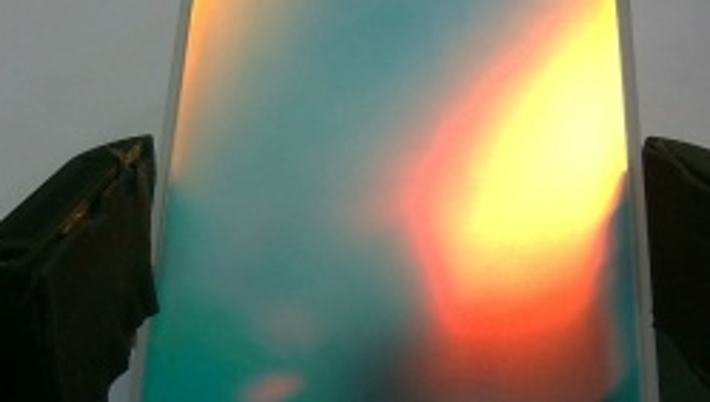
Of the phone seen at <403, 155> and pixel <163, 69>, the shallower in depth is the phone seen at <403, 155>.
The actual distance between the phone seen at <403, 155> and pixel <163, 69> is close to 20 centimeters.
From the lens, pixel <300, 29> is about 9 centimeters away.
From the lens, pixel <394, 129> is about 8 centimeters away.
